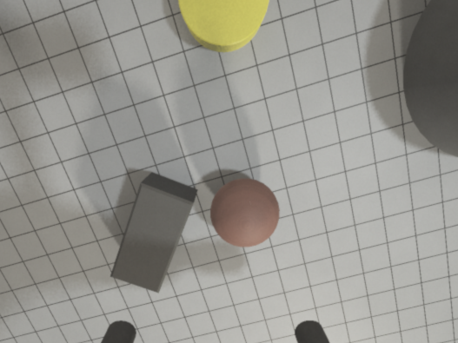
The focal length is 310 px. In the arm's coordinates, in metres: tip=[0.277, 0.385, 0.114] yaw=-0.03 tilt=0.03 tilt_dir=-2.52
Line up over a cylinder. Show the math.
Cylinder: at (223, 20)
Where the gripper would land: (218, 264)
Offset right in the image ≈ 0.002 m
Offset up in the image ≈ 0.143 m
Image right, in the arm's axes = (cos(yaw), sin(yaw)) = (cos(-0.03), sin(-0.03)) = (1.000, -0.030)
Image up, in the arm's axes = (-sin(yaw), cos(yaw)) = (0.030, 1.000)
Move = offset right * image right + offset up * image up = 0.002 * (1.000, -0.030) + 0.143 * (0.030, 1.000) = (0.006, 0.143) m
New position = tip + move = (0.277, 0.385) + (0.006, 0.143) = (0.283, 0.528) m
Length of the move = sqrt(0.006^2 + 0.143^2) = 0.143 m
Lined up already (within 0.02 m)? 0.143 >= 0.02, so no
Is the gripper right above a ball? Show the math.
Ball: at (244, 212)
Where the gripper would land: (218, 264)
Offset right in the image ≈ 0.013 m
Offset up in the image ≈ 0.052 m
Image right, in the arm's axes = (cos(yaw), sin(yaw)) = (cos(-0.03), sin(-0.03)) = (1.000, -0.030)
Image up, in the arm's axes = (-sin(yaw), cos(yaw)) = (0.030, 1.000)
Move = offset right * image right + offset up * image up = 0.013 * (1.000, -0.030) + 0.052 * (0.030, 1.000) = (0.015, 0.052) m
New position = tip + move = (0.277, 0.385) + (0.015, 0.052) = (0.292, 0.437) m
Length of the move = sqrt(0.015^2 + 0.052^2) = 0.054 m
Lined up (within 0.02 m)? 0.054 >= 0.02, so no
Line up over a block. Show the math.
Block: at (153, 231)
Where the gripper would land: (218, 264)
Offset right in the image ≈ -0.036 m
Offset up in the image ≈ 0.037 m
Image right, in the arm's axes = (cos(yaw), sin(yaw)) = (cos(-0.03), sin(-0.03)) = (1.000, -0.030)
Image up, in the arm's axes = (-sin(yaw), cos(yaw)) = (0.030, 1.000)
Move = offset right * image right + offset up * image up = -0.036 * (1.000, -0.030) + 0.037 * (0.030, 1.000) = (-0.035, 0.038) m
New position = tip + move = (0.277, 0.385) + (-0.035, 0.038) = (0.242, 0.423) m
Length of the move = sqrt((-0.035)^2 + 0.038^2) = 0.052 m
Lined up already (within 0.02 m)? 0.052 >= 0.02, so no
